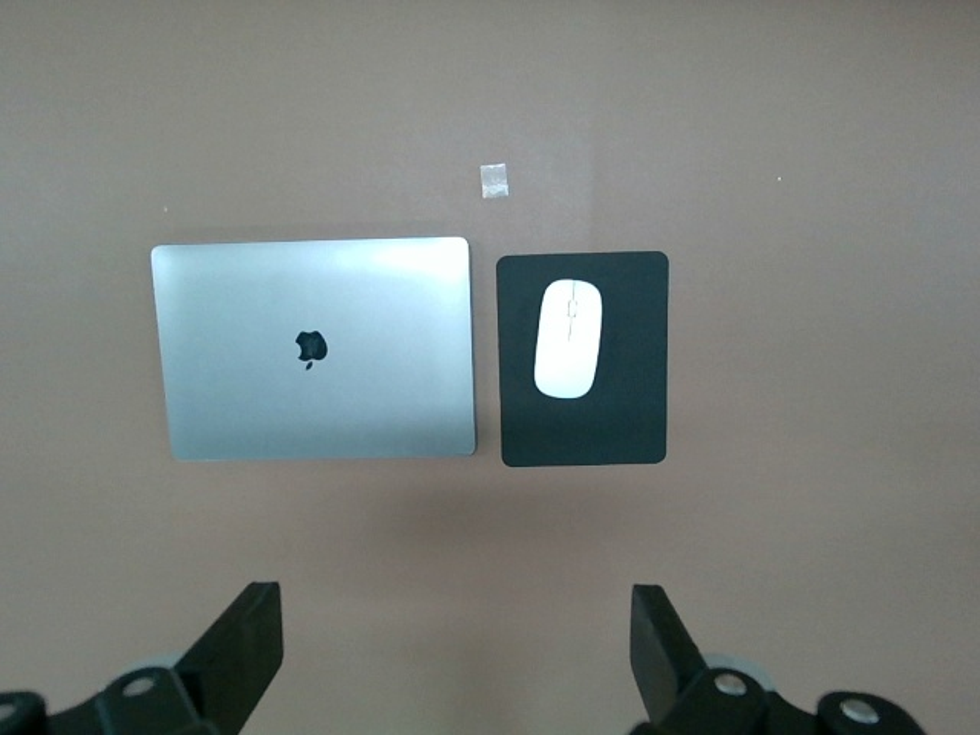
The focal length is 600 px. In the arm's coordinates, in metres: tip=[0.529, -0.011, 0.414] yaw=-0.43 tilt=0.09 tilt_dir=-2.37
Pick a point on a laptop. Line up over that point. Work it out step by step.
Laptop: at (328, 348)
Where the gripper would land: (498, 364)
Offset right in the image ≈ -0.161 m
Offset up in the image ≈ 0.021 m
Image right, in the arm's axes = (cos(yaw), sin(yaw)) = (cos(-0.43), sin(-0.43)) = (0.909, -0.417)
Image up, in the arm's axes = (-sin(yaw), cos(yaw)) = (0.417, 0.909)
Move = offset right × image right + offset up × image up = -0.161 × (0.909, -0.417) + 0.021 × (0.417, 0.909) = (-0.138, 0.086) m
Target = tip + move = (0.529, -0.011) + (-0.138, 0.086) = (0.391, 0.075) m
Distance to move = √((-0.138)² + 0.086²) = 0.163 m
Lined up before the move (within 0.02 m)? 0.163 ≥ 0.02, so no
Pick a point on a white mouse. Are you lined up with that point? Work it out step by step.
White mouse: at (570, 325)
Where the gripper would land: (498, 364)
Offset right in the image ≈ 0.070 m
Offset up in the image ≈ 0.037 m
Image right, in the arm's axes = (cos(yaw), sin(yaw)) = (cos(-0.43), sin(-0.43)) = (0.909, -0.417)
Image up, in the arm's axes = (-sin(yaw), cos(yaw)) = (0.417, 0.909)
Move = offset right × image right + offset up × image up = 0.070 × (0.909, -0.417) + 0.037 × (0.417, 0.909) = (0.079, 0.004) m
Target = tip + move = (0.529, -0.011) + (0.079, 0.004) = (0.608, -0.007) m
Distance to move = √(0.079² + 0.004²) = 0.079 m
Lined up (within 0.02 m)? 0.079 ≥ 0.02, so no
